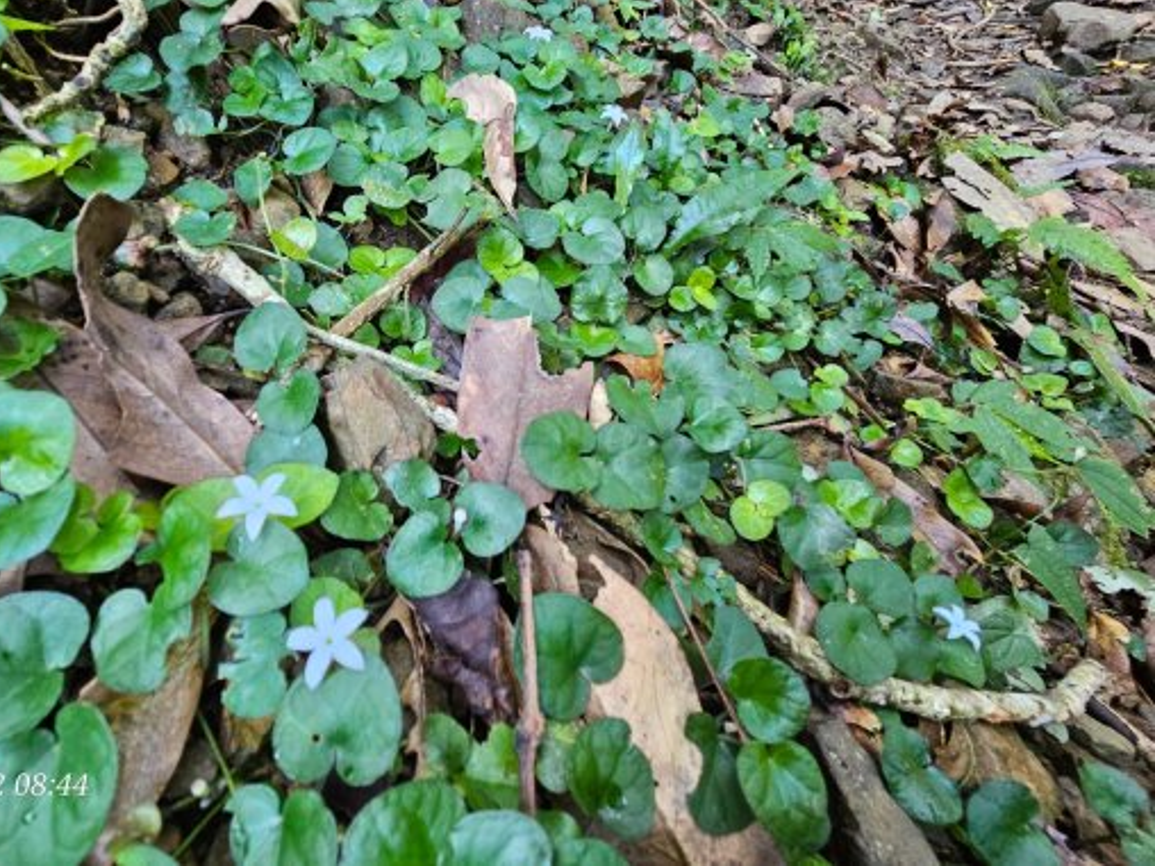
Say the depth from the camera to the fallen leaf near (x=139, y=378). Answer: I'd say 18 cm.
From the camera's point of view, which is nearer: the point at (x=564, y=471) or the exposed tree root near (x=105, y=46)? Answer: The point at (x=564, y=471) is closest.
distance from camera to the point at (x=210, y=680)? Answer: Roughly 16 cm.
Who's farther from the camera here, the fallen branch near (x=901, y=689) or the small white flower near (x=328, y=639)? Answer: Looks like the fallen branch.
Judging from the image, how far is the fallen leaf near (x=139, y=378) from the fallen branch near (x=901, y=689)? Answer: Straight line: 18 cm.
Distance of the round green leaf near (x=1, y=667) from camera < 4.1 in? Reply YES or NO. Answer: NO
